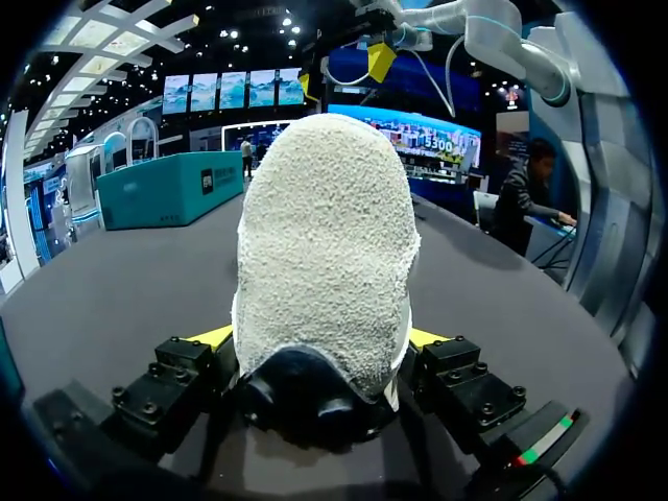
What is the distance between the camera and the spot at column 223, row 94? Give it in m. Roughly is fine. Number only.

3.99

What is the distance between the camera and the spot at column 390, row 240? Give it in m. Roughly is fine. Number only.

0.07

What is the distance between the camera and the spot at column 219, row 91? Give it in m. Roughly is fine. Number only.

3.92

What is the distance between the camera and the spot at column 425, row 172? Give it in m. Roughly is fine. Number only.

2.43

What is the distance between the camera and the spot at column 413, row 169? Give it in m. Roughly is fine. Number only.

2.42

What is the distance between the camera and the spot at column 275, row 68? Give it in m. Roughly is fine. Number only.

3.88

